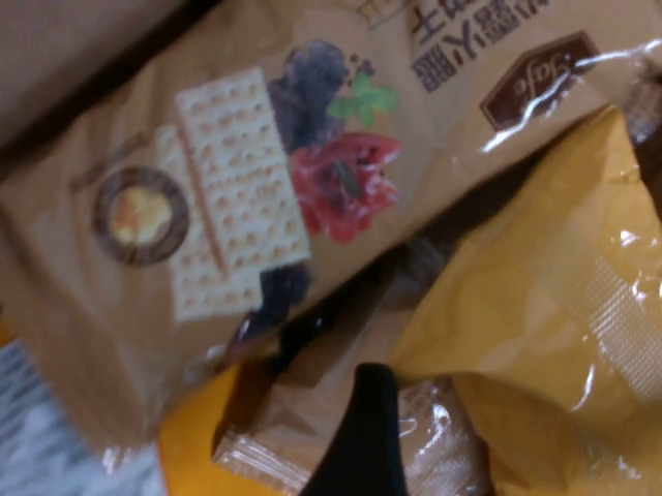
Estimate the camera's range to the spot at (388, 443). I need it in mm.
84 mm
How much distance separates the camera from the spot at (381, 379) in mm?
104 mm
From this vantage point, how far off is the spot at (370, 405) in mm?
95 mm
